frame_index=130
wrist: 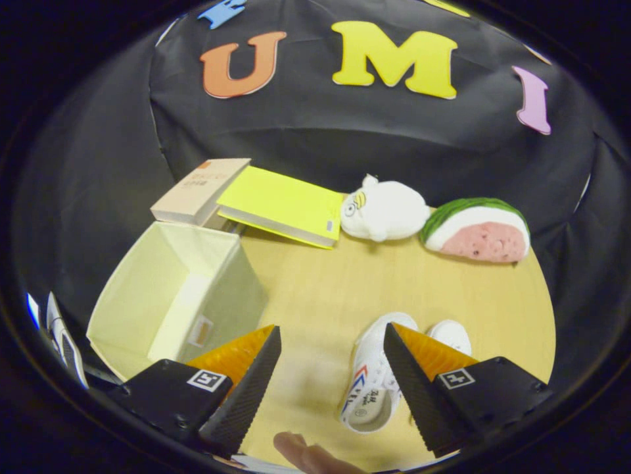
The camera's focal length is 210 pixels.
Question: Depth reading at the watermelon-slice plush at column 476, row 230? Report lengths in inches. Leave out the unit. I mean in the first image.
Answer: 13

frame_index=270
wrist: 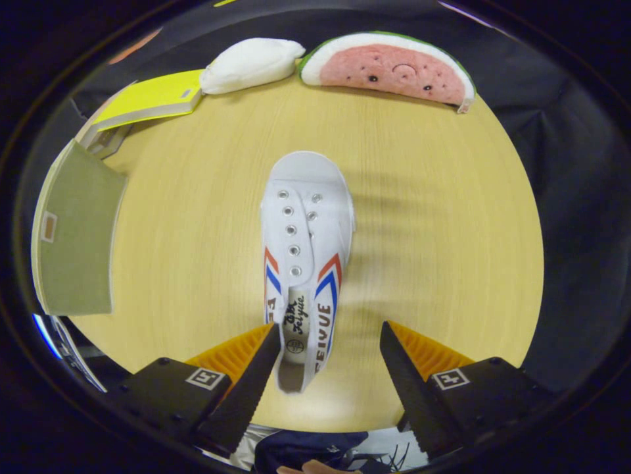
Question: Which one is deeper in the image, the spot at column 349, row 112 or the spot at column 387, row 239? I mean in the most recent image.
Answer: spot at column 349, row 112

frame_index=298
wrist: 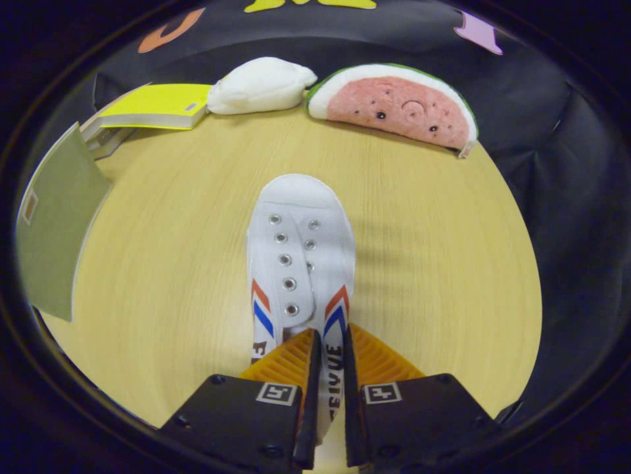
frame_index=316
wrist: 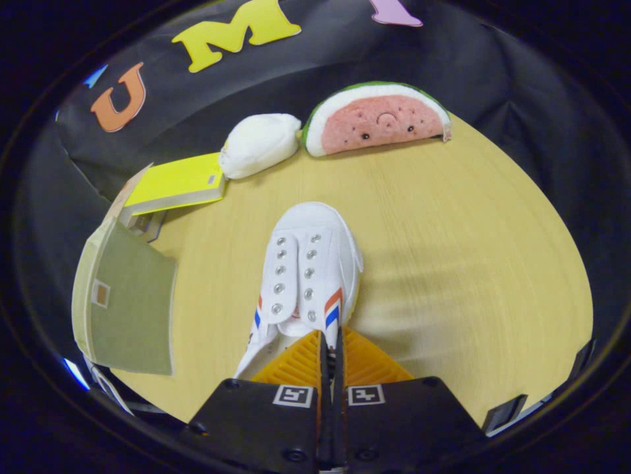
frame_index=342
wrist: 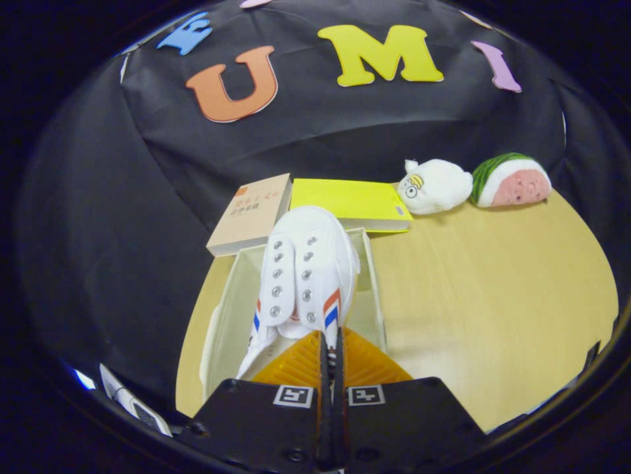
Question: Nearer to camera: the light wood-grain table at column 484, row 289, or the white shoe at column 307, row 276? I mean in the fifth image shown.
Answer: white shoe

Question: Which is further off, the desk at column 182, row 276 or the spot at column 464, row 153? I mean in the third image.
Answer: spot at column 464, row 153

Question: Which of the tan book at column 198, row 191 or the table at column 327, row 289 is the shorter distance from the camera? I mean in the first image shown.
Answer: table

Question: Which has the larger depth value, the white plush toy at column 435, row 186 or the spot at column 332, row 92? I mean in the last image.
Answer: spot at column 332, row 92

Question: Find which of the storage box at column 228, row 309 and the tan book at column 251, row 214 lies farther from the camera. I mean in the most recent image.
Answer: tan book

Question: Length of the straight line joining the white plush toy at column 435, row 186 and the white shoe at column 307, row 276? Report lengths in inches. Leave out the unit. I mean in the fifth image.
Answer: 16

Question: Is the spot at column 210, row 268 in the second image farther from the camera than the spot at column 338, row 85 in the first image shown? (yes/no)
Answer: no

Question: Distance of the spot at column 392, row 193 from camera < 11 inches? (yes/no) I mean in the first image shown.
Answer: no

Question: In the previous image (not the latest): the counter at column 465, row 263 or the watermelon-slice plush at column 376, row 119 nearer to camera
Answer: counter

